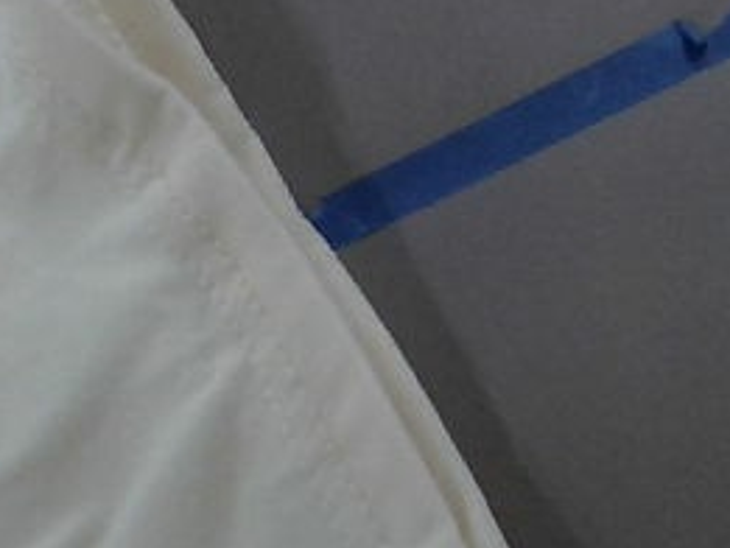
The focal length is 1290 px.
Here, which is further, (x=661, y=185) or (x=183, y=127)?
(x=183, y=127)

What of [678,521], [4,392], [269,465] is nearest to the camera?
[678,521]

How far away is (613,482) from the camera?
199mm

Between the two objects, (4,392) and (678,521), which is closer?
(678,521)

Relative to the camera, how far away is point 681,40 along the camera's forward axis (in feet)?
0.688

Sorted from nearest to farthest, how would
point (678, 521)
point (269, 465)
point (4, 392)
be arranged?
point (678, 521)
point (269, 465)
point (4, 392)

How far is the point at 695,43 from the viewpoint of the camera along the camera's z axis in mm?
208

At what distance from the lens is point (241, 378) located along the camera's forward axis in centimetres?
22.0

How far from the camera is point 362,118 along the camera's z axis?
22.8 centimetres

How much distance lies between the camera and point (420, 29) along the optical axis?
8.95 inches

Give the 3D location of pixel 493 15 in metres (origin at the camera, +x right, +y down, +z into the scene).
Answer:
(0.022, -0.045, 0.223)

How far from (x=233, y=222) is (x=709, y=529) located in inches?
3.71

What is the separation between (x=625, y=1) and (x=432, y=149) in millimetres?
41

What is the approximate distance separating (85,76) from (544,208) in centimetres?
9.1

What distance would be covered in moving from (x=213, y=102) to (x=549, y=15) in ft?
0.205

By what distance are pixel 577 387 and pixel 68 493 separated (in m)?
0.090

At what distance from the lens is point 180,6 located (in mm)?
247

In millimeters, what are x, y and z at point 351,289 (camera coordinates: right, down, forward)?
(-2, 3, 221)

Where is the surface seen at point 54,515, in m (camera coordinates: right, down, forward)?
(-0.054, 0.042, 0.227)

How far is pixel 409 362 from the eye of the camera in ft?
0.708

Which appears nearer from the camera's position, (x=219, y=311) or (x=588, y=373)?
(x=588, y=373)

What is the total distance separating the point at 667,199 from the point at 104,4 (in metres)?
0.113

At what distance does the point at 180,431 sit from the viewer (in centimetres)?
22.2
